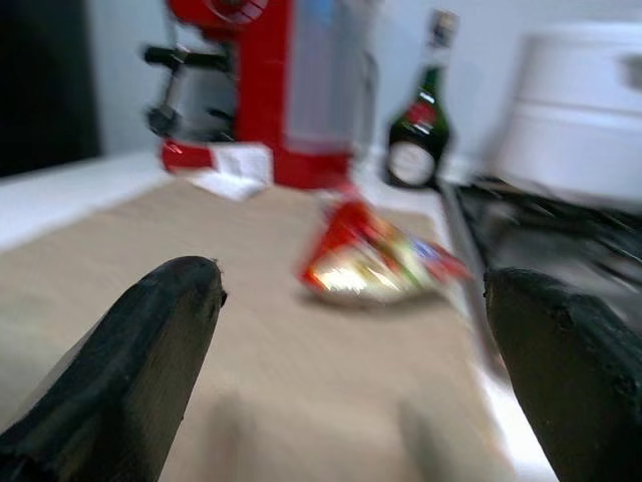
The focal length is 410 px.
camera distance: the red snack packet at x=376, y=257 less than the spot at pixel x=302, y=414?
no
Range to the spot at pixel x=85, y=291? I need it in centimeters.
24.5 cm
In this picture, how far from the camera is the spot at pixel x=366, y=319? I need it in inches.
9.7 in
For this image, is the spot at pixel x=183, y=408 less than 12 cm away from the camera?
yes
